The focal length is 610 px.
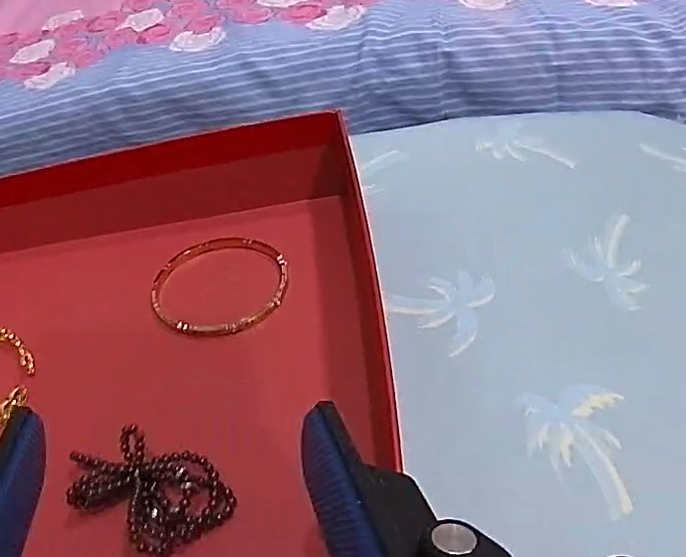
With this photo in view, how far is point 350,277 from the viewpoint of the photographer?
26.3 centimetres

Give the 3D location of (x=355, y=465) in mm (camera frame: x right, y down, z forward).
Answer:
(3, 32, 104)

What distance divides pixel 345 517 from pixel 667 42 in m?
0.368

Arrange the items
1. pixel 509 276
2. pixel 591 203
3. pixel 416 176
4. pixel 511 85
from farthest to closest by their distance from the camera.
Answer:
pixel 511 85, pixel 416 176, pixel 591 203, pixel 509 276

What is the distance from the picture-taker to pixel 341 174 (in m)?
0.286

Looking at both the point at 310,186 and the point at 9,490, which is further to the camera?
the point at 310,186

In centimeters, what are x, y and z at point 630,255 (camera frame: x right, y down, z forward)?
(13.0, -1.0, 25.4)

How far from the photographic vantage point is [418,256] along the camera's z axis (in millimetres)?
267

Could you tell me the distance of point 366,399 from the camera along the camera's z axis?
0.728ft

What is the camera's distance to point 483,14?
0.355 meters

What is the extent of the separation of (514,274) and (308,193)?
0.347ft

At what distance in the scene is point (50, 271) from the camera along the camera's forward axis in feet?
0.938

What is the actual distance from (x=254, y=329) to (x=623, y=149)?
215mm

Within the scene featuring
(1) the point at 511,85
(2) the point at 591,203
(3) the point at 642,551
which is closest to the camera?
(3) the point at 642,551

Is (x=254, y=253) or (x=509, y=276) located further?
(x=254, y=253)

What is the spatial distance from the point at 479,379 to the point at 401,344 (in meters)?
0.034

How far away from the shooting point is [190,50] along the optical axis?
14.32 inches

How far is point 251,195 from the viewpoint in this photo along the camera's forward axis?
29.3 cm

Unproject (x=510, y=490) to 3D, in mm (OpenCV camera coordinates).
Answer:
(59, 68, 192)

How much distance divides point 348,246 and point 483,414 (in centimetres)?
10.0

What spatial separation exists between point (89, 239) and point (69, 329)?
0.193ft

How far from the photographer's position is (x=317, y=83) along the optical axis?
34.6 cm

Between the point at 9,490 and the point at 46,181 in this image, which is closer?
the point at 9,490
